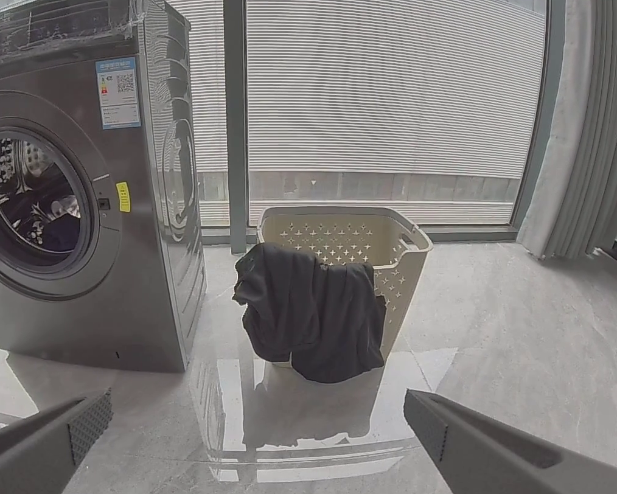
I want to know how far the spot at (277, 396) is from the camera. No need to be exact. ~0.72 meters
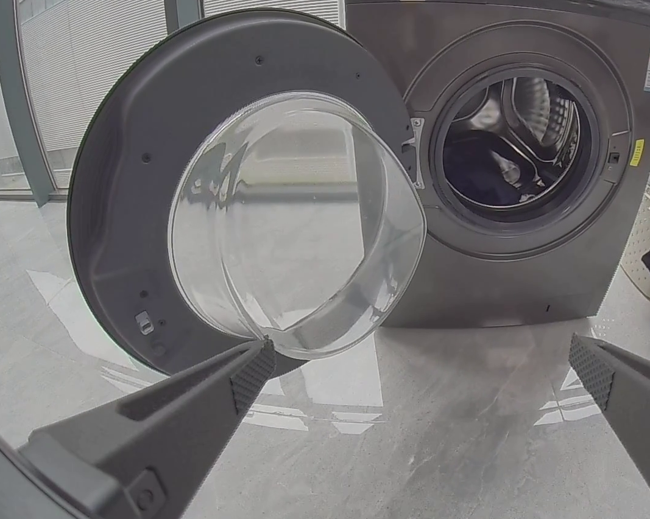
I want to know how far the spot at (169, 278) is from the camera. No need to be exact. ~0.31 meters
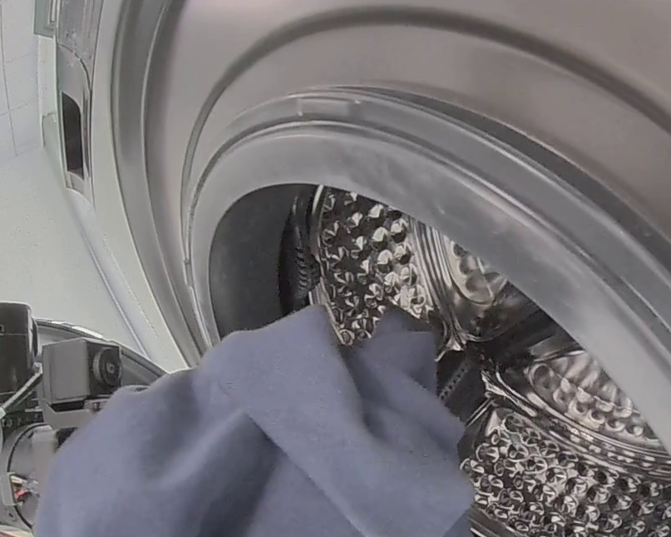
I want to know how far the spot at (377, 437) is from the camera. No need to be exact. ~0.12 meters
